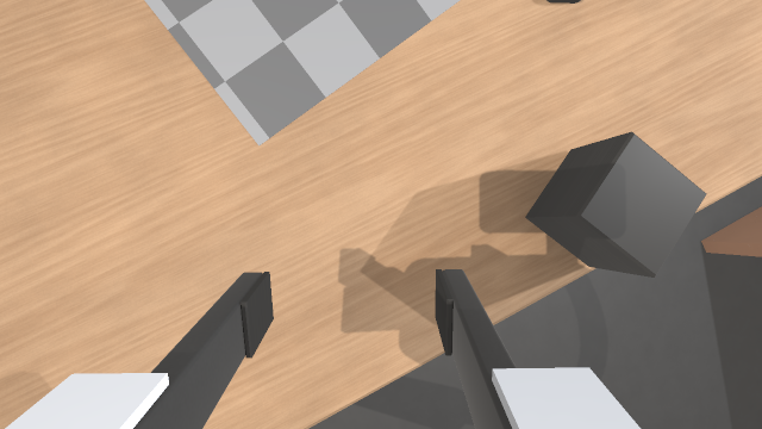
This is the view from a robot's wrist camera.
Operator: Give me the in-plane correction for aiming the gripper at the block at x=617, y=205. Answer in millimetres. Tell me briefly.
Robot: Go 107mm right and 19mm up.
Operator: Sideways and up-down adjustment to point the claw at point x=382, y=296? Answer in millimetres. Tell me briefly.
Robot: Needs 9mm right and 30mm down to point at point x=382, y=296.
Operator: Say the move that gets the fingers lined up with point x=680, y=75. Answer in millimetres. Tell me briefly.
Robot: The offset is 175mm right and 78mm up.
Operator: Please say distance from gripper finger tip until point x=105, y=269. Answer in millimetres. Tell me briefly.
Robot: About 126mm straight-line.
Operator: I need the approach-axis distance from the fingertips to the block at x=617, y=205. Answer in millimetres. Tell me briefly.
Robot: Estimated 46mm.
